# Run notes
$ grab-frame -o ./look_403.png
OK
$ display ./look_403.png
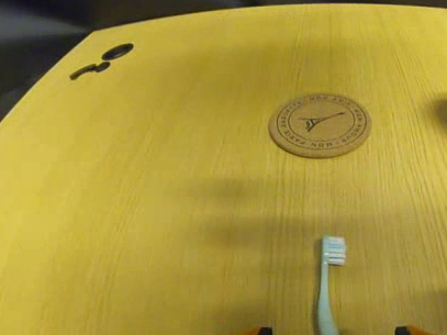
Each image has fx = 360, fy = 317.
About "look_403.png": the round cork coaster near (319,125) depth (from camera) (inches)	12.5
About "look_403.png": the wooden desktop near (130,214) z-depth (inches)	11.1
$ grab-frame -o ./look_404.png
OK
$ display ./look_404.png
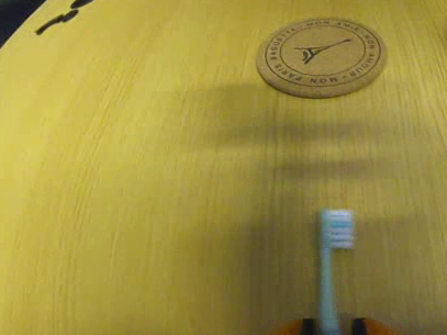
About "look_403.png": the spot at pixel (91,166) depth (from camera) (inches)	13.3
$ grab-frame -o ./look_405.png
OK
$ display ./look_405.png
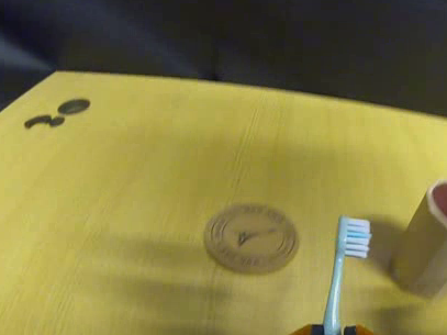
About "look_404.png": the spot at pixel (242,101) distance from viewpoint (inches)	9.2
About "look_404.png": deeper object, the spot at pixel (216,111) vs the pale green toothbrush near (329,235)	spot at pixel (216,111)
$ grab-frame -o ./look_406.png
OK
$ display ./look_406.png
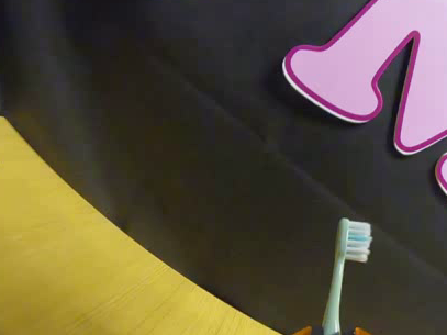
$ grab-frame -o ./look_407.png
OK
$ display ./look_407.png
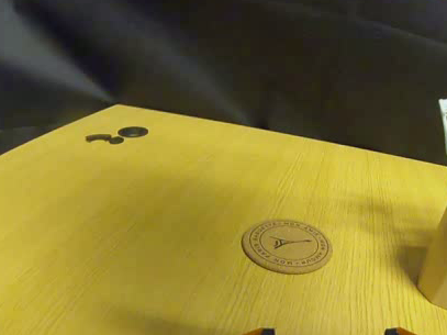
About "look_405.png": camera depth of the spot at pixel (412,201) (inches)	15.5
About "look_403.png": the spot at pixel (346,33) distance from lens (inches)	18.2
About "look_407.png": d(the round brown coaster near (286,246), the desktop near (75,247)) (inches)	8.6
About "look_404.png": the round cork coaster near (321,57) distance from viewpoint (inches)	9.3
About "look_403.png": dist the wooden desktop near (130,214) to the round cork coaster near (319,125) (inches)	7.5
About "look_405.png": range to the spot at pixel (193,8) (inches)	20.1
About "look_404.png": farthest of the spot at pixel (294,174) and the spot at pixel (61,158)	spot at pixel (61,158)
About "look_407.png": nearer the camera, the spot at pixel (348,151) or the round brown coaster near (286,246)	round brown coaster near (286,246)
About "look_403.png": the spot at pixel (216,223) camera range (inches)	10.2
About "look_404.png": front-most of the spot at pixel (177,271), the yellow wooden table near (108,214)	spot at pixel (177,271)
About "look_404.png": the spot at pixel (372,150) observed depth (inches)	7.3
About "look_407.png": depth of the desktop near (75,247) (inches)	12.8
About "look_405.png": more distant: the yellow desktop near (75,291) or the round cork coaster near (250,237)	round cork coaster
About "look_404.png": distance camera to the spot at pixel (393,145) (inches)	7.2
